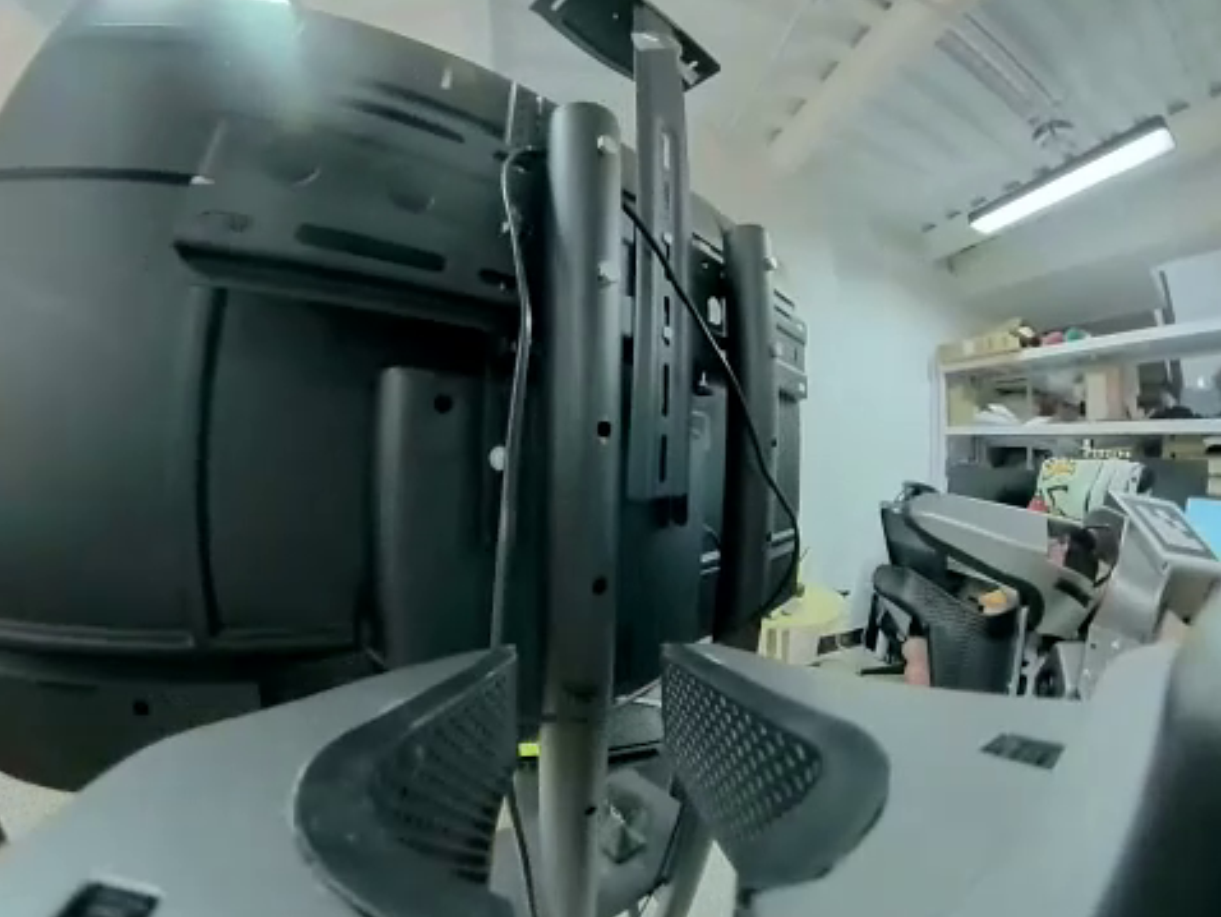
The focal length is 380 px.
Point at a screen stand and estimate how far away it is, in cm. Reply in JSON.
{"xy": [578, 445], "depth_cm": 21.6}
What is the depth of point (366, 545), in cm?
24.9
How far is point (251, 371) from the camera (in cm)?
20.2
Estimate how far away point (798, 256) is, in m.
1.857
